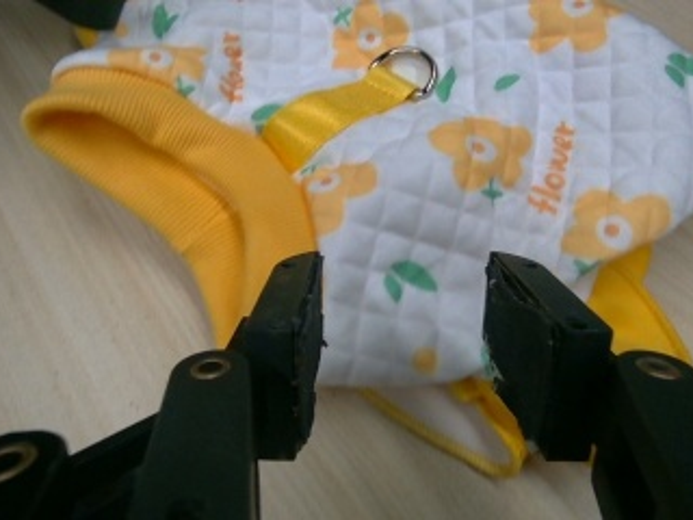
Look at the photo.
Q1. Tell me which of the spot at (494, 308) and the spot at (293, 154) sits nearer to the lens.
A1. spot at (494, 308)

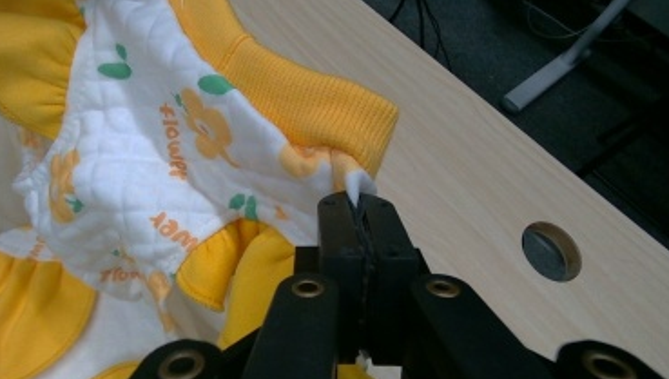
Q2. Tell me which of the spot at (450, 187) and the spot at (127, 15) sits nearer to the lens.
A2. spot at (127, 15)

